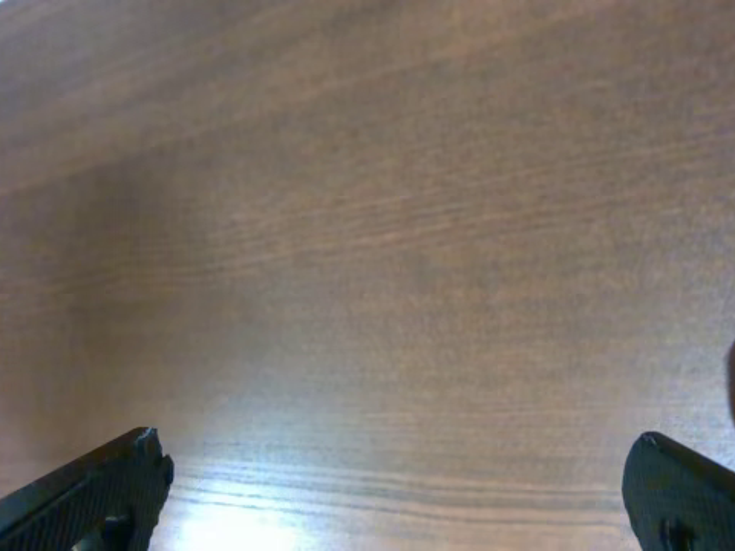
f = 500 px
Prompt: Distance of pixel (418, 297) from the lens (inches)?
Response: Close to 11.7 in.

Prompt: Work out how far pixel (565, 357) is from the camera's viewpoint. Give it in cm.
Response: About 26.5 cm.

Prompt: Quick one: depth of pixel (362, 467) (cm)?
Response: About 32.6 cm from the camera.

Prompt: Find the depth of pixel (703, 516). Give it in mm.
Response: 70 mm or so.

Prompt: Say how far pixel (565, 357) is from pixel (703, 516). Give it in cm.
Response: It comes to 20.5 cm.

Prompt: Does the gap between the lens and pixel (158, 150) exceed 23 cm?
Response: yes

